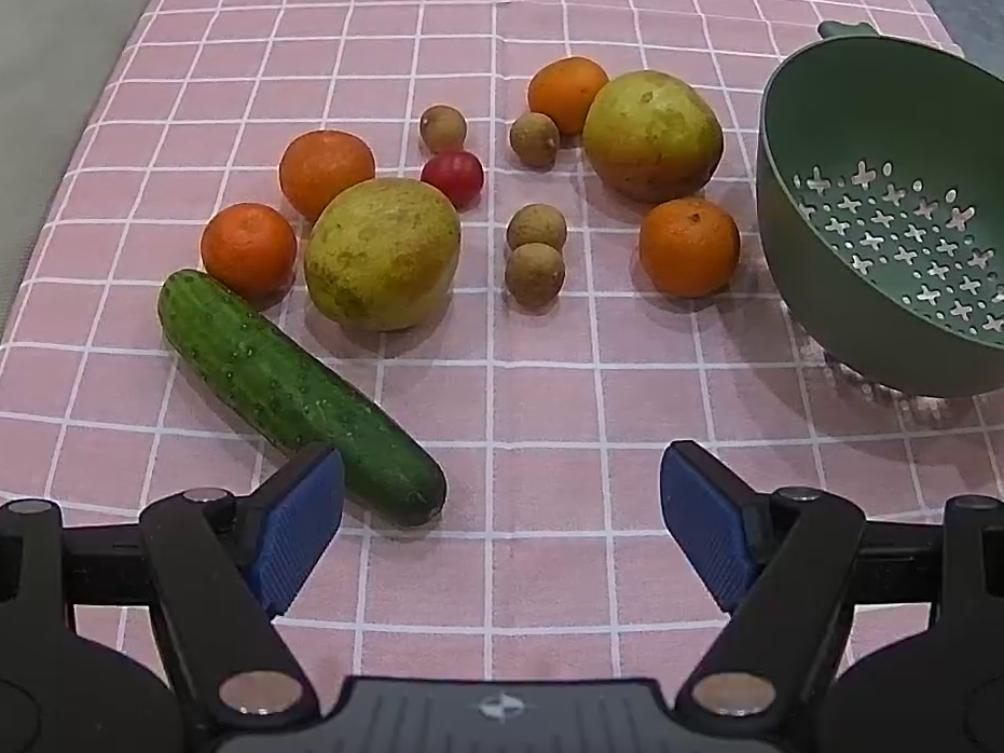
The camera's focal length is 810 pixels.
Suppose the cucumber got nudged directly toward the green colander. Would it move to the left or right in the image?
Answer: Right.
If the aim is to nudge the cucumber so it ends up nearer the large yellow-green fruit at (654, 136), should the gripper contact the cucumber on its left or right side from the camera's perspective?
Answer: Left.
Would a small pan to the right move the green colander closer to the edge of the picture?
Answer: No.
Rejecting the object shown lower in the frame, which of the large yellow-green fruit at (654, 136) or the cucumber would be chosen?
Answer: The large yellow-green fruit.
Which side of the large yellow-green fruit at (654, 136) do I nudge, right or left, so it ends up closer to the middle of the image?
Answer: Right.
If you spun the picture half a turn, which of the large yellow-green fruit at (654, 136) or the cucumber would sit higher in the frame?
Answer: The cucumber.
